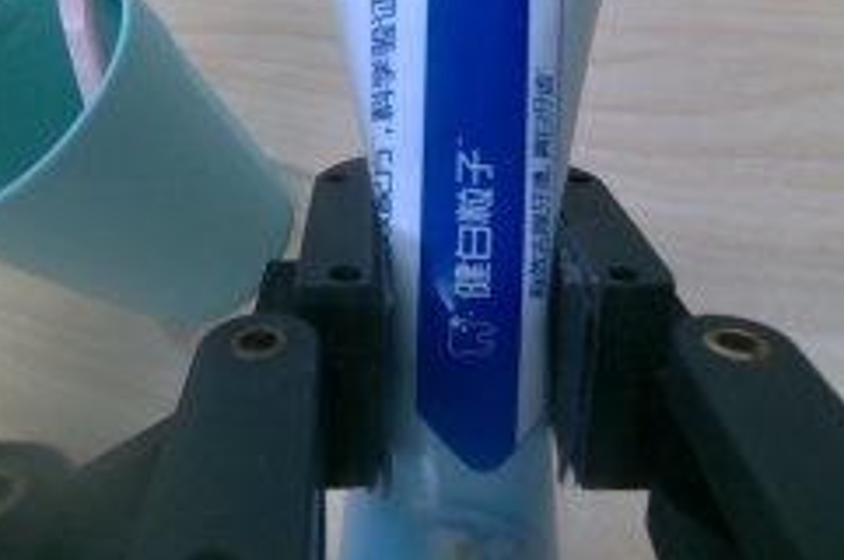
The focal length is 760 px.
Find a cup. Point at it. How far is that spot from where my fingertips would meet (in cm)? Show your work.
Where the fingertips would meet: pixel (444, 218), depth ≈ 11.2 cm
Cup: pixel (120, 194), depth ≈ 19.6 cm
Ahead = object depth - fingertip depth = 19.6 - 11.2 = 8.4 cm
Right of the fingertips ≈ -7.7 cm
Down from the fingertips ≈ -0.1 cm
Straight-line distance = √(ahead² + right² + down²) = √(8.4² + (-7.7)² + (-0.1)²) = 11.4 cm
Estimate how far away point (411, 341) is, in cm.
8.6
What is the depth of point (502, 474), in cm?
8.7
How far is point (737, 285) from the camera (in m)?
0.199
